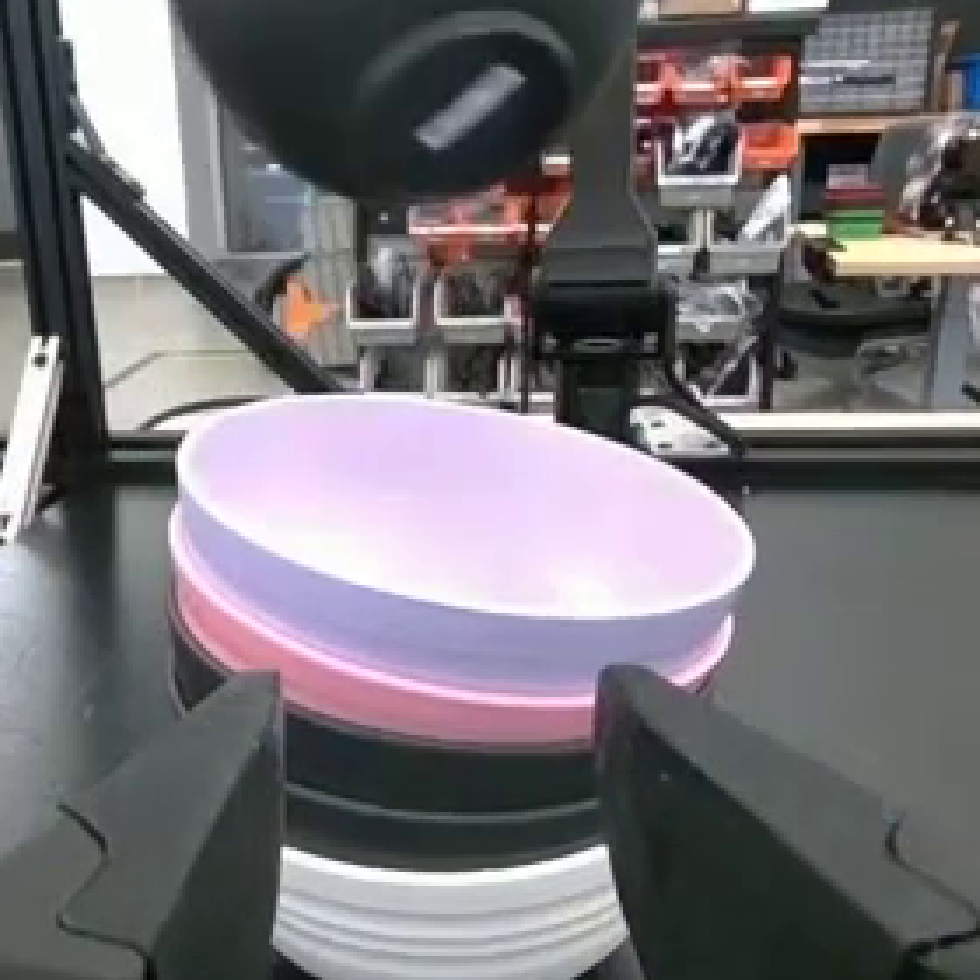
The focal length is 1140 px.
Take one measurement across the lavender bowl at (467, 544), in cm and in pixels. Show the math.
Physical size ≈ 13.1 cm
Edges: (182, 502), (739, 588)
Apparent size = √((739 − 182)² + (588 − 502)²) = 564 px
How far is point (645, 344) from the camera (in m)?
0.728
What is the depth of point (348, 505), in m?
0.354
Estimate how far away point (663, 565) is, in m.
0.315
